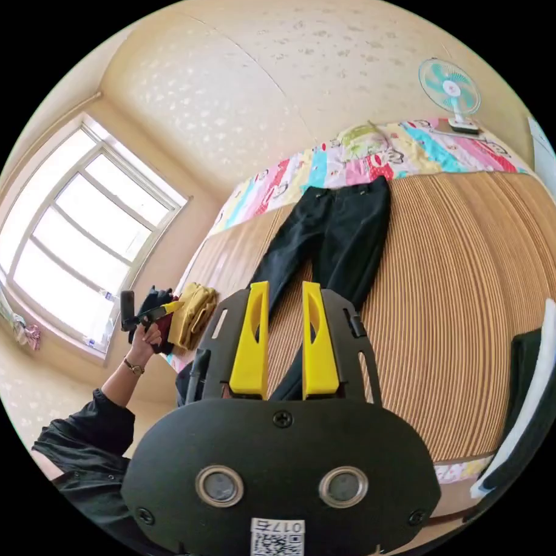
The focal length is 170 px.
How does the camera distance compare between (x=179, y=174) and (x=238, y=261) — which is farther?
(x=179, y=174)

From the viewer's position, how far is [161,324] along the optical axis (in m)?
0.703

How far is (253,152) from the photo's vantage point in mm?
1256

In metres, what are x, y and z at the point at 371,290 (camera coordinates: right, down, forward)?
(0.209, 0.025, 0.345)

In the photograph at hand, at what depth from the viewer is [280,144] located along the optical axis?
1140 mm

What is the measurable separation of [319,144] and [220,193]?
1195mm

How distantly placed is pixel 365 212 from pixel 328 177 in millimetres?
394

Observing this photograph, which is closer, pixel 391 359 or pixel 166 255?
pixel 391 359

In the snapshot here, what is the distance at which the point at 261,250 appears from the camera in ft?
2.246

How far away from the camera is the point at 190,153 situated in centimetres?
134.4

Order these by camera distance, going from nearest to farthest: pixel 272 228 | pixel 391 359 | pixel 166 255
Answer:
pixel 391 359 → pixel 272 228 → pixel 166 255

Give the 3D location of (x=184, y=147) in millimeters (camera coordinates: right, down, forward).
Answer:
(-938, -1323, 1286)

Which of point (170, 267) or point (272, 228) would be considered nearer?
point (272, 228)

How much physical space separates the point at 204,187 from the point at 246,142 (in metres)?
0.798

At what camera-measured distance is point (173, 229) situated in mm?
1465

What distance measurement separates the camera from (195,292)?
71.4 centimetres

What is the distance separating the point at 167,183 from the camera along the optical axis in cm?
140.1

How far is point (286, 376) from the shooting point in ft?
1.106

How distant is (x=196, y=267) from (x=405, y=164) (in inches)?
49.01

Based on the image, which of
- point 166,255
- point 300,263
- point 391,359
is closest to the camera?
point 391,359

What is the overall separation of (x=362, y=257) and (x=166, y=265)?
160.1 cm

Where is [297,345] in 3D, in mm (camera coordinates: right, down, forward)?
(46, 159, 380)

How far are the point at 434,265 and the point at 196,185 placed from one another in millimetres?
2122
